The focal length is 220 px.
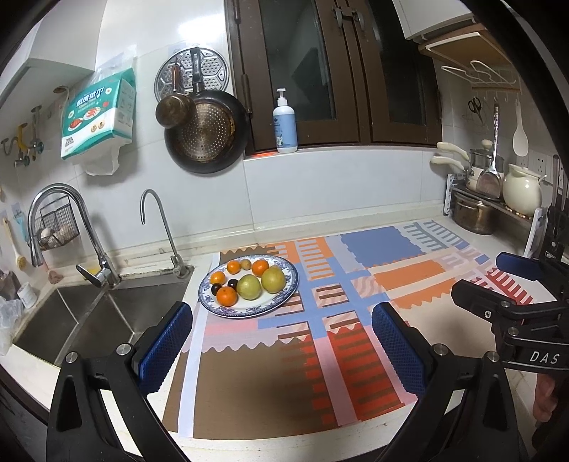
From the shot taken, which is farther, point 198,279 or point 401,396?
point 198,279

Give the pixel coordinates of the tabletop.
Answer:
[228, 442]

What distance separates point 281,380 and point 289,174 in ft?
1.61

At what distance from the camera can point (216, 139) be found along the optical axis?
469 millimetres

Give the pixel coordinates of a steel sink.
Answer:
(92,320)

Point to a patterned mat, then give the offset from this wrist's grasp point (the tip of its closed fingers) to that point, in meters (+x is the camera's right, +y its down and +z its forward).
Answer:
(320, 355), offset (0.058, 0.133, 0.157)

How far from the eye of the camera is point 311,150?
0.58m

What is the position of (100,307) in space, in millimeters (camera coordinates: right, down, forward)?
(-545, 197, 466)

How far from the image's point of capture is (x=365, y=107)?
1.848ft

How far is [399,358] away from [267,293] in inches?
14.57

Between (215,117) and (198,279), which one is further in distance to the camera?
(198,279)

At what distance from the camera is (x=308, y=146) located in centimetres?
60.7

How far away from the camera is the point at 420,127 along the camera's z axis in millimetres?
597

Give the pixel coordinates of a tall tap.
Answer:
(79,205)

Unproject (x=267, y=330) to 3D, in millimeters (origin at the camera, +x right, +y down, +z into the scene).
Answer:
(-24, 150, 346)

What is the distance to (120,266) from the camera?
2.000 feet

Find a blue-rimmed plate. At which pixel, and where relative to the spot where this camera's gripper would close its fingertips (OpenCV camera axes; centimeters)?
[285,299], offset (0.6, 7.1, 26.2)

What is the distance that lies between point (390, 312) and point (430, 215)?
2.517 ft

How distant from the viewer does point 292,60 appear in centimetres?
49.1

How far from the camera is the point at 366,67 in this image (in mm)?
497

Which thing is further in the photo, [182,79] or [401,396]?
[182,79]

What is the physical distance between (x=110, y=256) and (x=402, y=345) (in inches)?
32.87
